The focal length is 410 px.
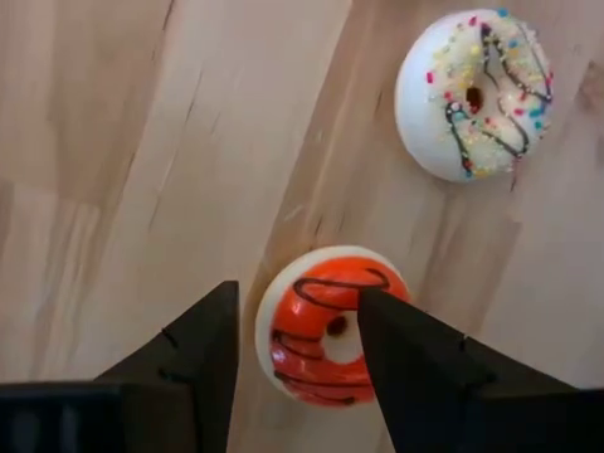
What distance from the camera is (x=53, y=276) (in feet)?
0.370

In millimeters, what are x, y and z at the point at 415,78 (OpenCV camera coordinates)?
(34, -45, 126)

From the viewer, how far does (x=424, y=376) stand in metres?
0.074

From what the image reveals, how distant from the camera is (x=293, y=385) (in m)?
0.128

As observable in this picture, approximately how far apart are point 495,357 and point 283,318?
67 mm

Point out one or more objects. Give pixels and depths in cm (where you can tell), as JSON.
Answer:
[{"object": "small white sprinkled donut", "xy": [475, 93], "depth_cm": 13.0}, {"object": "small orange-iced donut", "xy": [326, 330]}]

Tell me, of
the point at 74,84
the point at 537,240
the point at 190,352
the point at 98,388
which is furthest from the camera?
the point at 537,240

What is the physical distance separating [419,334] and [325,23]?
0.106 meters

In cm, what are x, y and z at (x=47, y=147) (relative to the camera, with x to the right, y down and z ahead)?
(-7.1, -2.2, 10.7)

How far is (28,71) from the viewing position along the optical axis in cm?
10.2

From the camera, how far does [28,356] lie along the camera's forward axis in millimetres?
113

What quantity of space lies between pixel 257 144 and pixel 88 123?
5.1 centimetres

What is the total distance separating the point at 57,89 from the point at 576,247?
232 millimetres

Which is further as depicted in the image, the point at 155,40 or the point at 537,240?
the point at 537,240

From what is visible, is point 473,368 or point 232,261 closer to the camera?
point 473,368

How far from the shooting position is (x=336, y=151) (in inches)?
5.76

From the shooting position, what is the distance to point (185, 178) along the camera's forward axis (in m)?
0.125

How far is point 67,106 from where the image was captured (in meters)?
0.108
